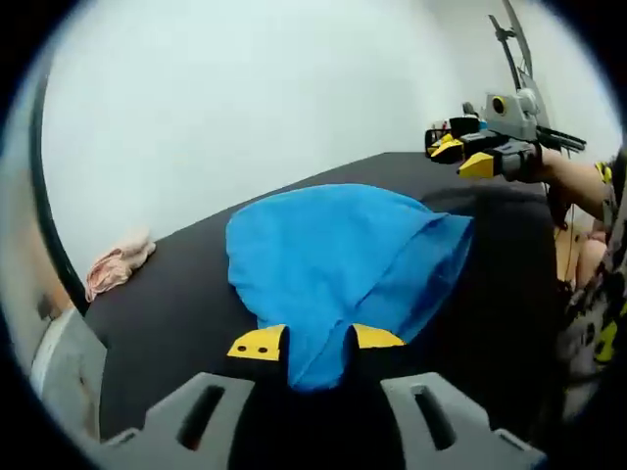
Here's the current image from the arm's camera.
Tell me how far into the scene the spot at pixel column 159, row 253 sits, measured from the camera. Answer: 14.6 in.
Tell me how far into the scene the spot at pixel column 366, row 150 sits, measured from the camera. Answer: 32.5 in.
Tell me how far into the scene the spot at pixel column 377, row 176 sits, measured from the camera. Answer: 18.8 in.
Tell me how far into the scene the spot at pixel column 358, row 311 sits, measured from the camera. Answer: 4.6 in.
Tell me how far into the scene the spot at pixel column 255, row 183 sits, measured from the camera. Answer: 24.2 in.
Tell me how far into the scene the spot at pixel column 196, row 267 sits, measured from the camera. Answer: 10.3 in.
